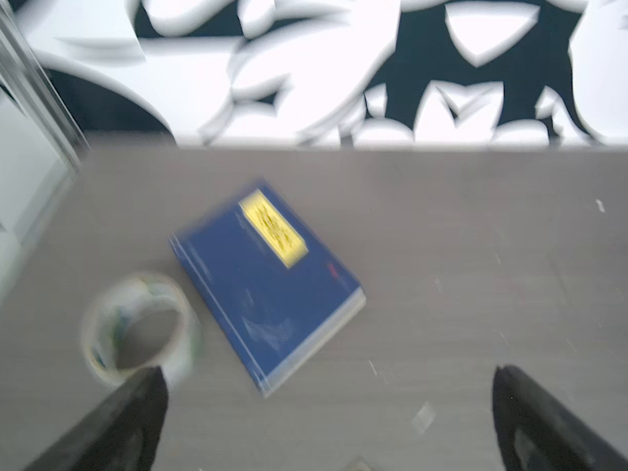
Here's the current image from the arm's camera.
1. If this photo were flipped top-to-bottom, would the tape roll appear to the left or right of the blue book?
Left
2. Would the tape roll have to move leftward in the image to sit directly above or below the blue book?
No
